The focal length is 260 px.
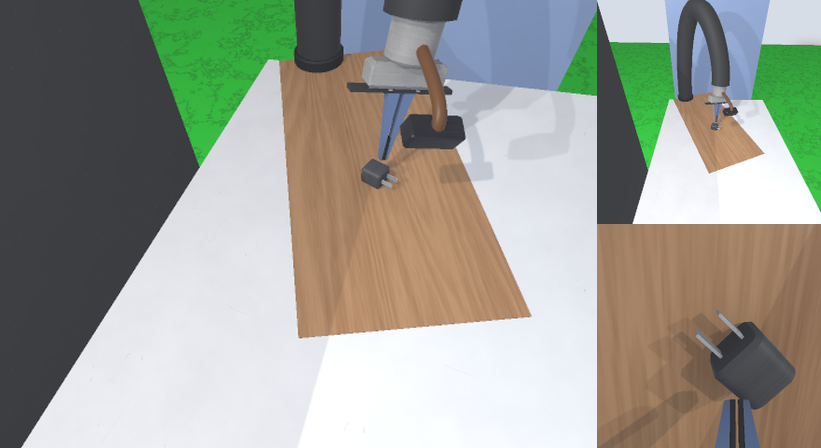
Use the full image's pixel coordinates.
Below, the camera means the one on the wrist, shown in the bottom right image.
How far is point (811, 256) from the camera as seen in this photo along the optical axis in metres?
0.118

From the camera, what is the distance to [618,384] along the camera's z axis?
13.0 centimetres

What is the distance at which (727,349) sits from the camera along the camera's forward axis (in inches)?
4.51

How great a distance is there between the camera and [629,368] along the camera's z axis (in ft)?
0.418

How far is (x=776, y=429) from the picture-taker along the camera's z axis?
15.4 cm

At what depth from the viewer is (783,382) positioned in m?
0.110

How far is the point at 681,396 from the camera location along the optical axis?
0.449 feet

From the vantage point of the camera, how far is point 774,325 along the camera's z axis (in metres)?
0.128

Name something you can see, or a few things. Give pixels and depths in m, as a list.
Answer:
- plug [749,363]: 0.104 m
